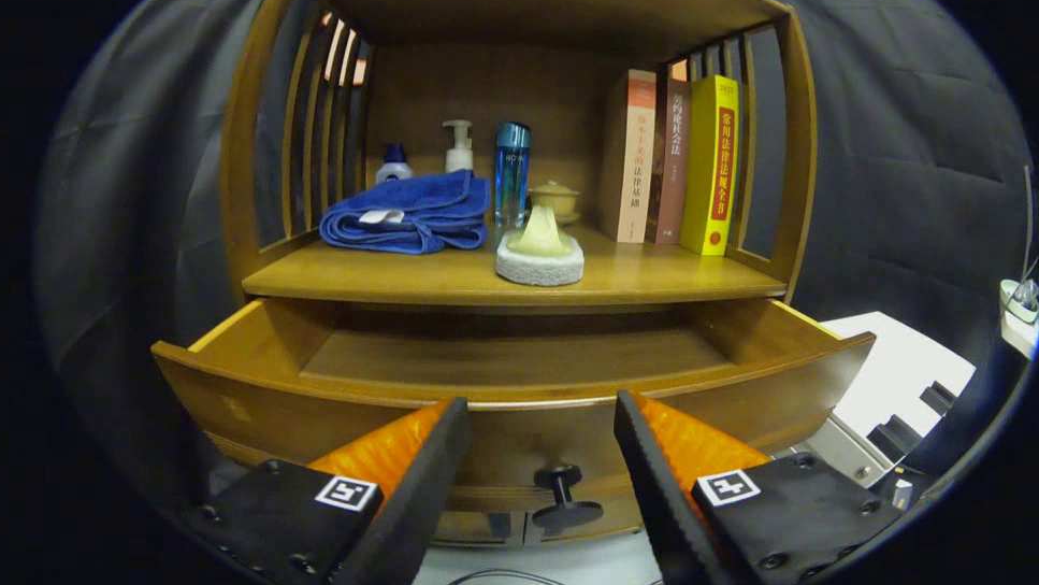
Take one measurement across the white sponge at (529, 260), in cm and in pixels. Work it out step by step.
Physical span ~ 7.1 cm
Opposite edges: (496, 260), (582, 260)
Span in the image = 582 - 496 = 86 px
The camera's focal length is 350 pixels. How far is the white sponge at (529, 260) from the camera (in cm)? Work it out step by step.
Depth = focal length * physical span / span in the image = 350 * 7.1 / 86 = 28.9 cm
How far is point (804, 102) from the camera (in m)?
0.249
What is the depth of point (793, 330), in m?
0.281
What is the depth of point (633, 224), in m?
0.466
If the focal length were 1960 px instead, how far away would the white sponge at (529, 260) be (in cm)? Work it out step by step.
Depth = focal length * physical span / span in the image = 1960 * 7.1 / 86 = 161.8 cm
